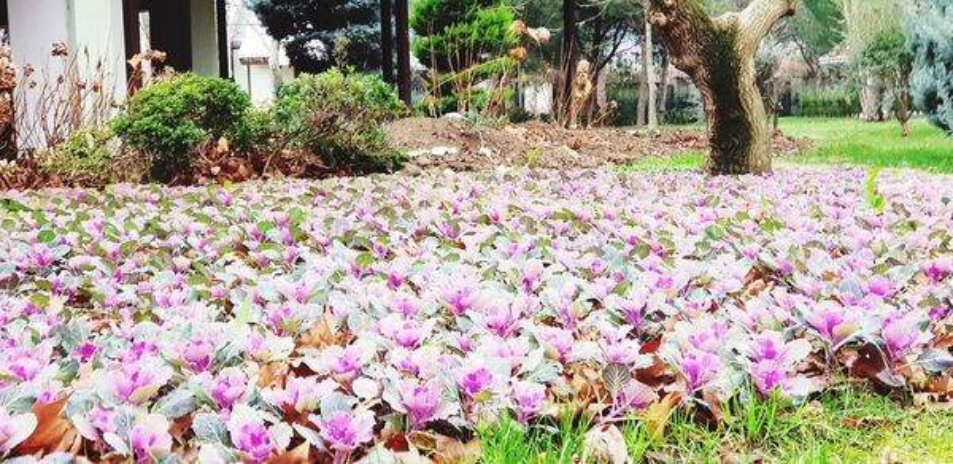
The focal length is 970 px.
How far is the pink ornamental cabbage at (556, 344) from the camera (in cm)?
161.7
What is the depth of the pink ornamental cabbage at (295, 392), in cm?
137.2
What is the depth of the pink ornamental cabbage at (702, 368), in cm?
152.6
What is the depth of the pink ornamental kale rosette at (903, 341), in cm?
169.6
